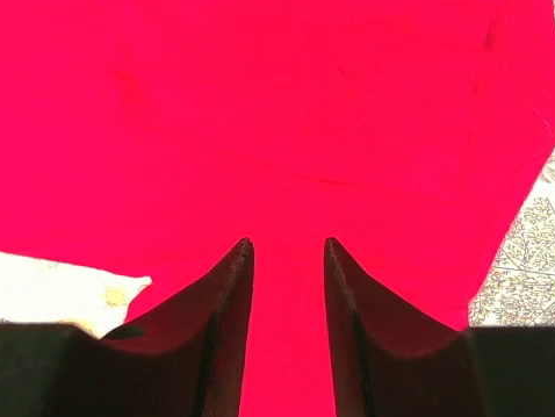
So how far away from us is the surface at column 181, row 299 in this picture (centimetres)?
9.5 cm.
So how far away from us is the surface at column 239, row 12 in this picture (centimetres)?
23.0 cm.
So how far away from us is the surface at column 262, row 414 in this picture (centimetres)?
32.4 cm.
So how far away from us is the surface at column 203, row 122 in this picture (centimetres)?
25.5 cm.
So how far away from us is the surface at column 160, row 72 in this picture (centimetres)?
24.9 cm.
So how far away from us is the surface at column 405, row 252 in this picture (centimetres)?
26.2 cm.
